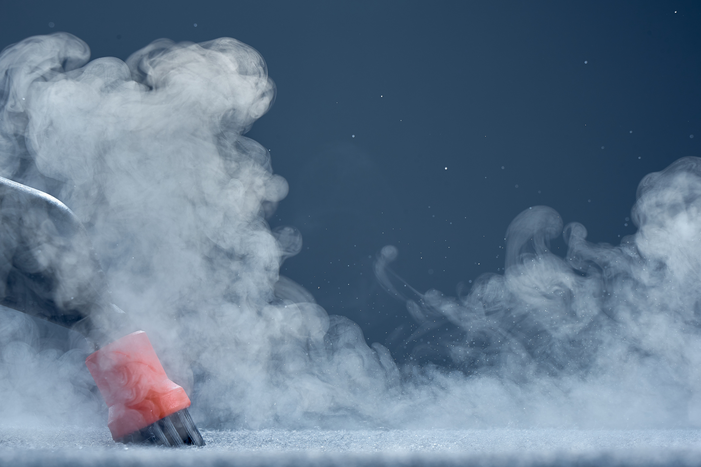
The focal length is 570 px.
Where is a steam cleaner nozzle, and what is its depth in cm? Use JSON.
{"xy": [142, 394], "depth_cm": 27.4}
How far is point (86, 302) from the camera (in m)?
0.285
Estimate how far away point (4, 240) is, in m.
0.283
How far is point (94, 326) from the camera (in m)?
0.289
